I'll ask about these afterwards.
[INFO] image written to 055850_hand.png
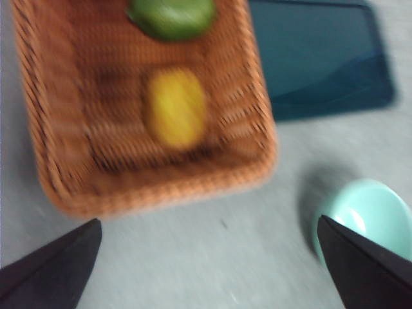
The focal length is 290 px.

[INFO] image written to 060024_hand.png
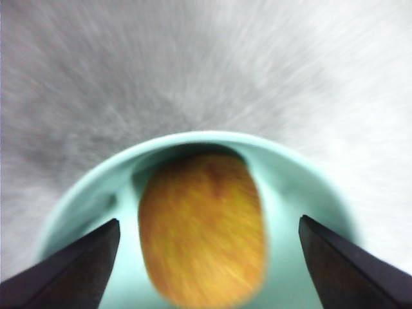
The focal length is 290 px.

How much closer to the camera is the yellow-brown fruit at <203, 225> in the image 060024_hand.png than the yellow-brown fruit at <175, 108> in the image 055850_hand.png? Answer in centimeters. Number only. 13.7
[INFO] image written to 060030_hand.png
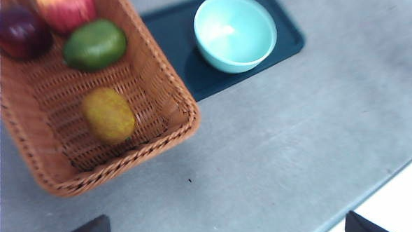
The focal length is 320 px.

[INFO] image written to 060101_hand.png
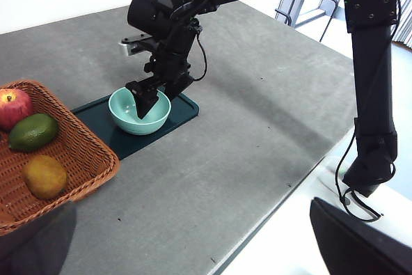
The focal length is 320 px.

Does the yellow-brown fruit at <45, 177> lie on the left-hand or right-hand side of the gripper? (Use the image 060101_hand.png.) left
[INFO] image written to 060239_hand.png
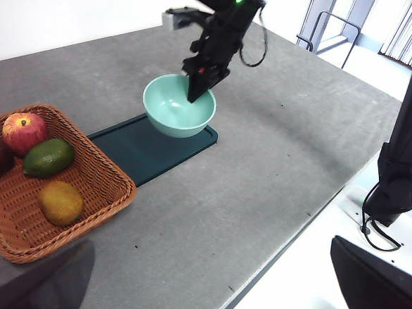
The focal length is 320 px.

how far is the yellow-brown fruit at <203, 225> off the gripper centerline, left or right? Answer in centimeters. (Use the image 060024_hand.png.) left 0.4
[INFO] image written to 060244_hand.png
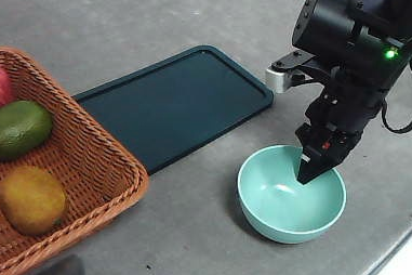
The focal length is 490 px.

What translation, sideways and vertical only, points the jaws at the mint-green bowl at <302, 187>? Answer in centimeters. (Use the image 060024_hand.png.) right 4.8 / up 0.0
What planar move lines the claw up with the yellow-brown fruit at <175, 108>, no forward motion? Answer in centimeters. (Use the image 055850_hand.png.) left 3.2 / up 2.0
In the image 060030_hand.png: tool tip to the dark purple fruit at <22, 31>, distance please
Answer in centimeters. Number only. 39.7
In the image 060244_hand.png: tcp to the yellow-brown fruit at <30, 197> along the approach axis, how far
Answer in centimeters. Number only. 31.8
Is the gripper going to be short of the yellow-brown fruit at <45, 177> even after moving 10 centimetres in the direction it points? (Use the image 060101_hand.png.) Yes
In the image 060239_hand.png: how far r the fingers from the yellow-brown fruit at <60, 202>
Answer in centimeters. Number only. 41.3
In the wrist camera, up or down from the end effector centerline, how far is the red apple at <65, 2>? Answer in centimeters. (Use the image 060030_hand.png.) up 9.9
